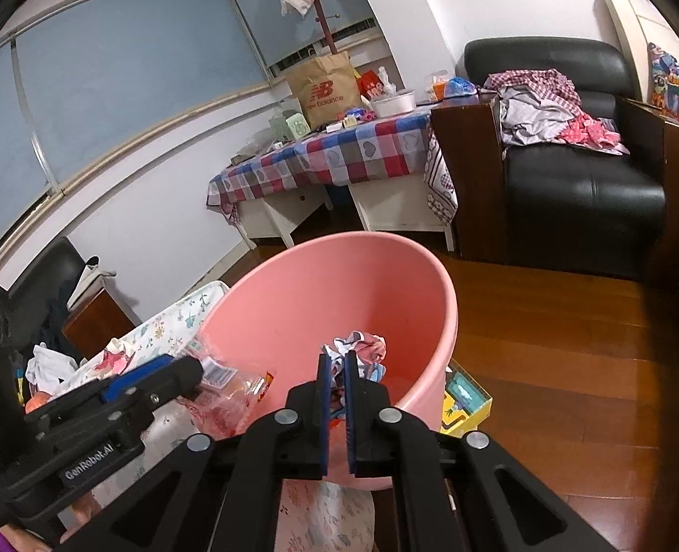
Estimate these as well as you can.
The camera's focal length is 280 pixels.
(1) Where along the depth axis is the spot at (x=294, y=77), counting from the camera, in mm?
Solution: Roughly 1176 mm.
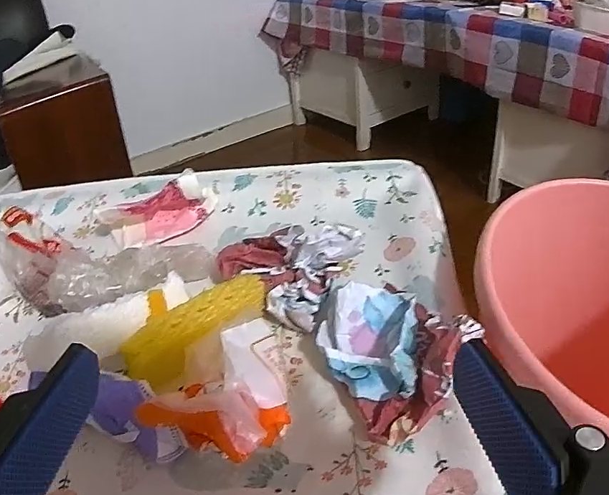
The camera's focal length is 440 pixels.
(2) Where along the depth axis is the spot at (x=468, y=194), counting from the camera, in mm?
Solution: Roughly 1248 mm.
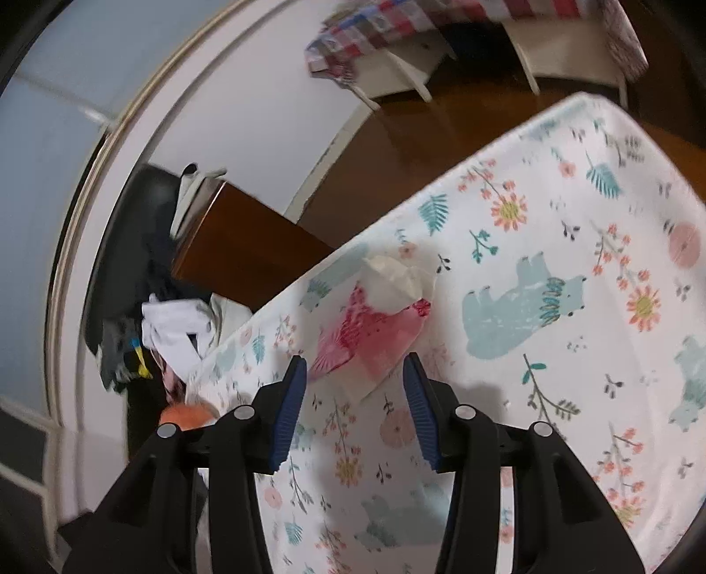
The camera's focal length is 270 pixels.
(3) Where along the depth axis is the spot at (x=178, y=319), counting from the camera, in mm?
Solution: Roughly 515 mm.
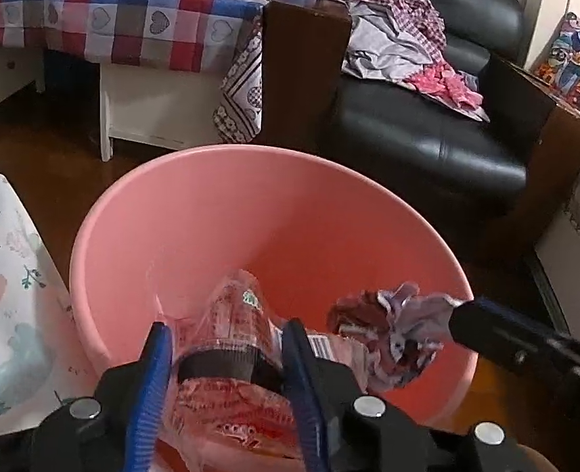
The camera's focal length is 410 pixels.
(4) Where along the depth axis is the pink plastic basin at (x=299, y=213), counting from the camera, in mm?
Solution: Roughly 311 mm.
